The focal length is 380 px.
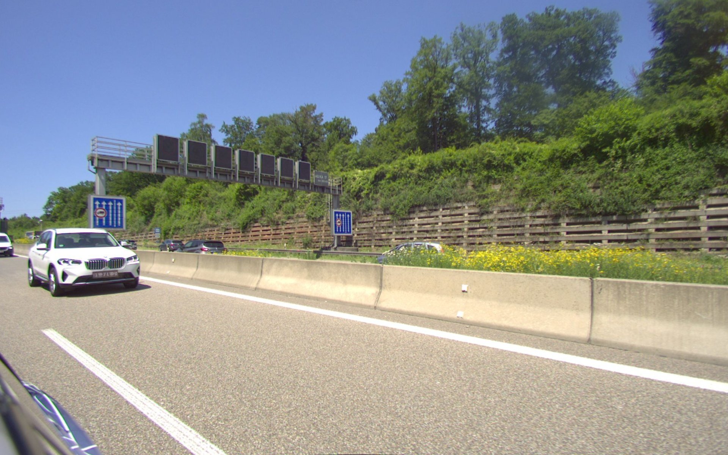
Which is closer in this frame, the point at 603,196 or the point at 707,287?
the point at 707,287

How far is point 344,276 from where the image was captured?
7.83m

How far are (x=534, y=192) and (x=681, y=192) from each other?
8.19m

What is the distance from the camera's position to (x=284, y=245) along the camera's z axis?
39289 millimetres

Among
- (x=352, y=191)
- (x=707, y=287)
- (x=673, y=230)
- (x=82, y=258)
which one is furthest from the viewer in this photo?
(x=352, y=191)

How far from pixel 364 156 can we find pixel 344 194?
2986 cm

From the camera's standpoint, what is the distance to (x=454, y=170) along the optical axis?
3282cm

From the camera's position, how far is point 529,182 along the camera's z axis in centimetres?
2792

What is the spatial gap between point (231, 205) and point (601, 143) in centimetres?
4649

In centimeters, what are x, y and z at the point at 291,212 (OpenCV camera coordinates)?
(-810, -162, 4578)

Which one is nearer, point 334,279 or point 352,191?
point 334,279

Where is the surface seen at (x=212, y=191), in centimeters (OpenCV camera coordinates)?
(-2335, -539, 6059)

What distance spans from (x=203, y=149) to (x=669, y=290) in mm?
26777

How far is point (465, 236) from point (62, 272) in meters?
26.4

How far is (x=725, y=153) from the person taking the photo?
2101cm

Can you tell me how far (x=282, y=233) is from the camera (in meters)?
46.4

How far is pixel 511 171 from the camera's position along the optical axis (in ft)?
98.6

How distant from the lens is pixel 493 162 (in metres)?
30.4

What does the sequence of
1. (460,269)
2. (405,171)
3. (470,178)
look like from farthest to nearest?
1. (405,171)
2. (470,178)
3. (460,269)

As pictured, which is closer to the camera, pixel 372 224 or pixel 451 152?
pixel 451 152

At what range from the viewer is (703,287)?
4293 millimetres

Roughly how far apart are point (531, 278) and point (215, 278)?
28.7 feet

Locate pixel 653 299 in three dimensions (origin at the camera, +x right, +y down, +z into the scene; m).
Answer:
(3.51, 0.84, 4.50)
